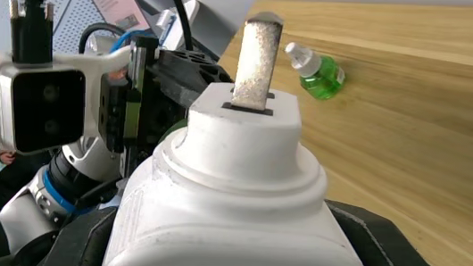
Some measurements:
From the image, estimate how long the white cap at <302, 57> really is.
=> 4.4 centimetres
